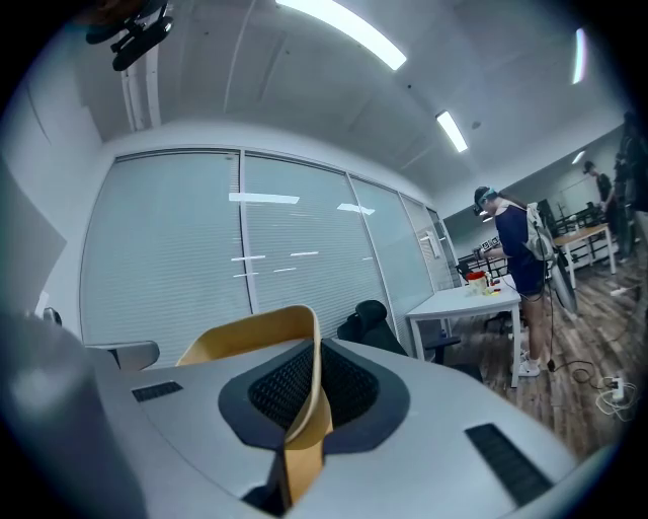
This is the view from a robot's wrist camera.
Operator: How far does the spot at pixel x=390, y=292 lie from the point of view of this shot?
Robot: 126.8 centimetres
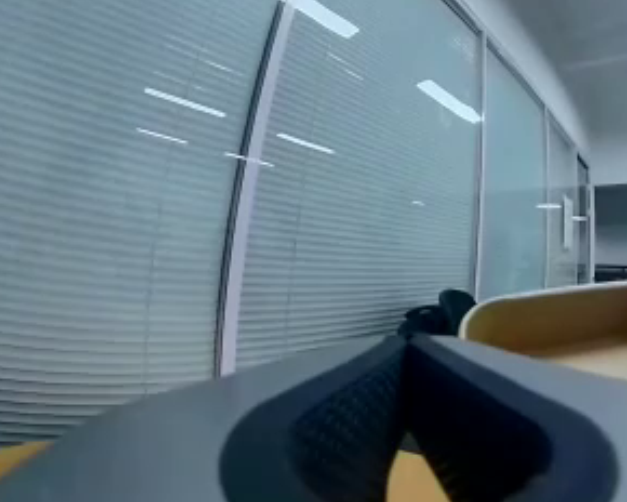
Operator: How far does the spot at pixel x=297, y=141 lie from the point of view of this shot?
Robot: 79.2 centimetres
